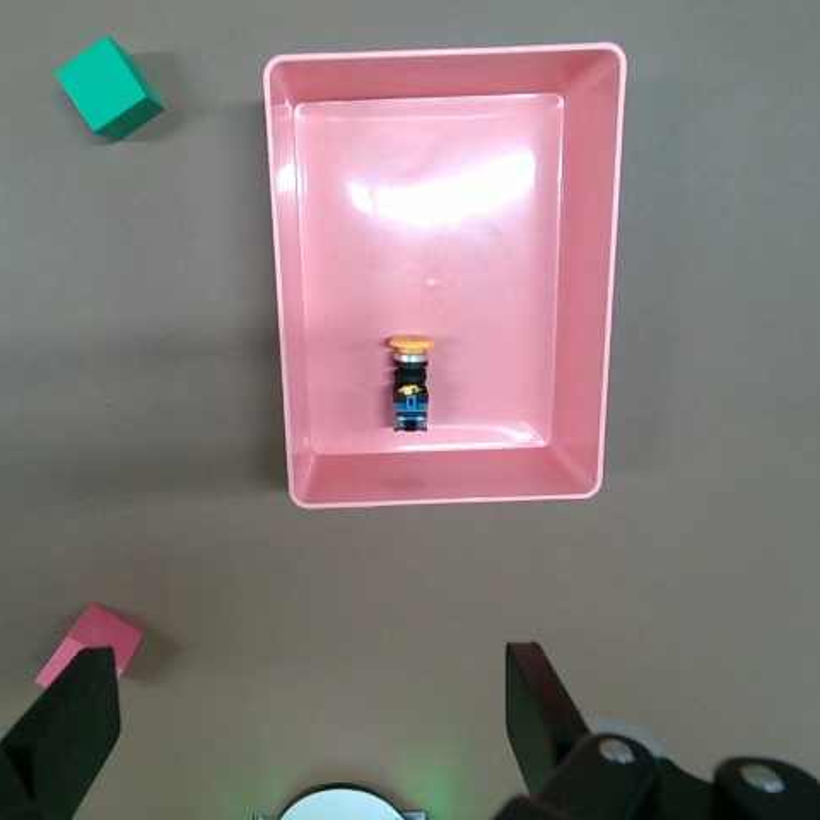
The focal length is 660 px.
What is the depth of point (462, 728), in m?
0.683
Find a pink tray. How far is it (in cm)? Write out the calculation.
Location: (591, 257)
Edge pixels: (444, 52), (459, 501)
Size in the image = √((459 - 444)² + (501 - 52)²) = 449 px
Physical size ≈ 32.2 cm
Distance = focal length · physical size / size in the image = 660 · 32.2 / 449 = 47.3 cm
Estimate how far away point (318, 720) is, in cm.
68.0
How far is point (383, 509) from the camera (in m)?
0.620
